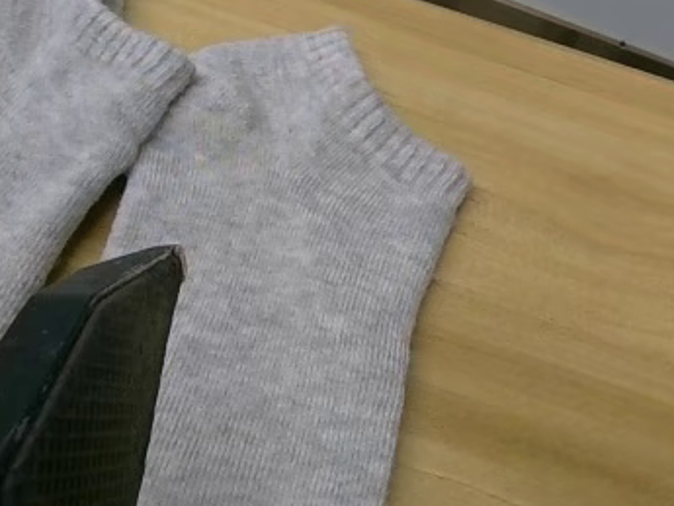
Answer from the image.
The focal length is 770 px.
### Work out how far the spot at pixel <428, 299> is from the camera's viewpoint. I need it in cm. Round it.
Approx. 21 centimetres.

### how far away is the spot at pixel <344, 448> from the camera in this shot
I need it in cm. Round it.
Approx. 18 centimetres.

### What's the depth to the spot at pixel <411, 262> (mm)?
Approx. 211 millimetres.

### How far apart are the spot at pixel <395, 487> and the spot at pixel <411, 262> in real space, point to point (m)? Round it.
Approx. 0.06 metres.

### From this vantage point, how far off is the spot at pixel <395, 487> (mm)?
Approx. 182 millimetres.

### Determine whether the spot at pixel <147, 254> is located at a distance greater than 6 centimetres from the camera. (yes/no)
Yes.

